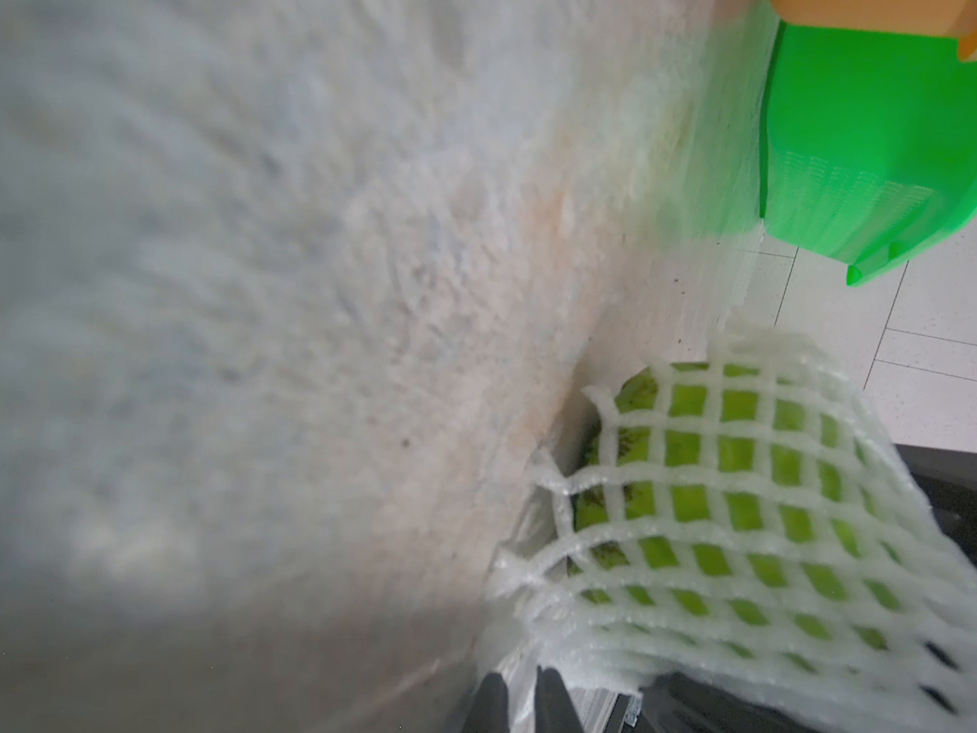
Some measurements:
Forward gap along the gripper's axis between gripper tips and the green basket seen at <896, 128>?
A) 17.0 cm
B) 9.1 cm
A) 17.0 cm
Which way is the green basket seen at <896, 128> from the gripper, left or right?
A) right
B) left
A) right
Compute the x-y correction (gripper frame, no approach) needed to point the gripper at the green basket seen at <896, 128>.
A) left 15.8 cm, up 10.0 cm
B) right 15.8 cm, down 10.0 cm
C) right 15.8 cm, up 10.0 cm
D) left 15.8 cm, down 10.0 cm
C) right 15.8 cm, up 10.0 cm
